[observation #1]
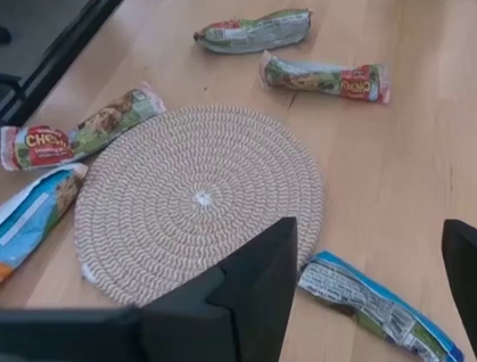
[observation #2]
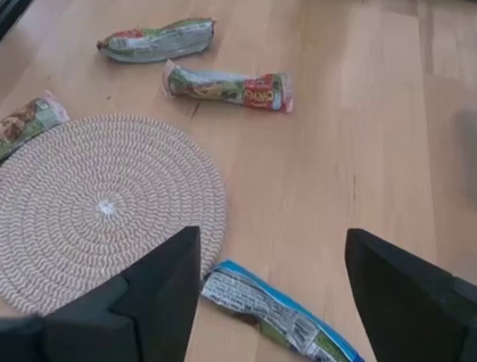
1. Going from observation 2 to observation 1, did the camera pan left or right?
Left.
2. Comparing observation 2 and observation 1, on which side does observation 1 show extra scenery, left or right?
Left.
